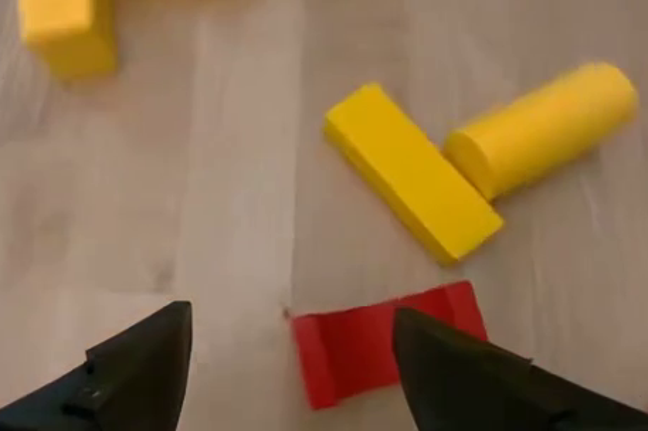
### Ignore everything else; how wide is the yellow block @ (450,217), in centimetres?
2.6 cm

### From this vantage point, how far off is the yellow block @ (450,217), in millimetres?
170 mm

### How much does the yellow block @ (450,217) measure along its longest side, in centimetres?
7.6 cm

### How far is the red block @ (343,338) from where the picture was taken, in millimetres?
167 mm

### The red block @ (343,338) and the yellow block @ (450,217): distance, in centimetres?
5.9 cm

